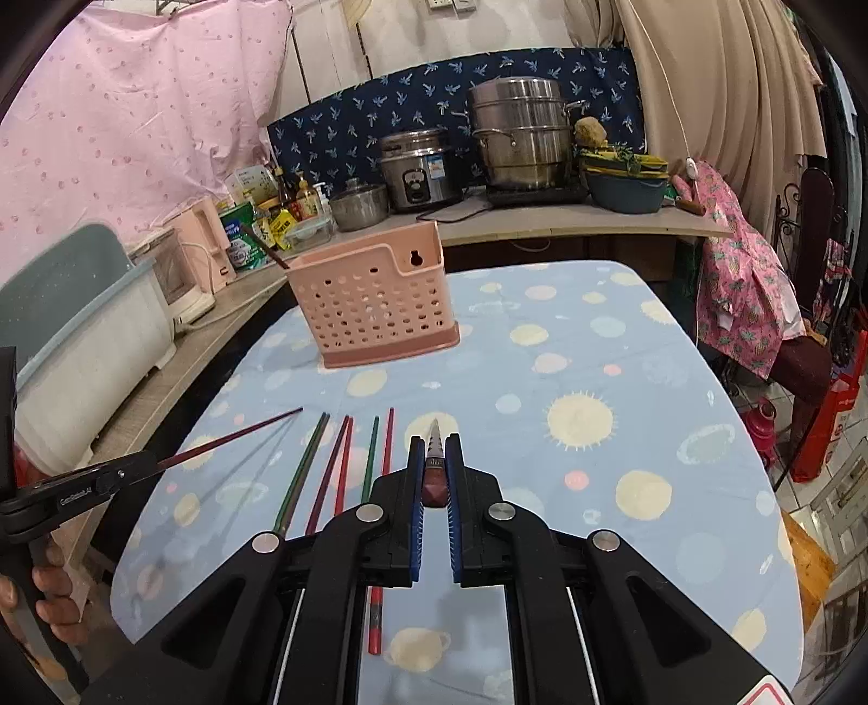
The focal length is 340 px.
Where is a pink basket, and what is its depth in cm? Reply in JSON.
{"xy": [372, 297], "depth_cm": 37.8}
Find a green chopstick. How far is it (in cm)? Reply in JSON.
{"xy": [372, 451], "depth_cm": 30.9}
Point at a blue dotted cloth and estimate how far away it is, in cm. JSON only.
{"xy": [576, 392], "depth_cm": 31.0}
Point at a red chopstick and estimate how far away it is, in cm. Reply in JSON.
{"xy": [375, 627], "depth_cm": 17.4}
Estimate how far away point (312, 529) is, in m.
0.250
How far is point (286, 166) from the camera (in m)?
1.149
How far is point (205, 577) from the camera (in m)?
0.214
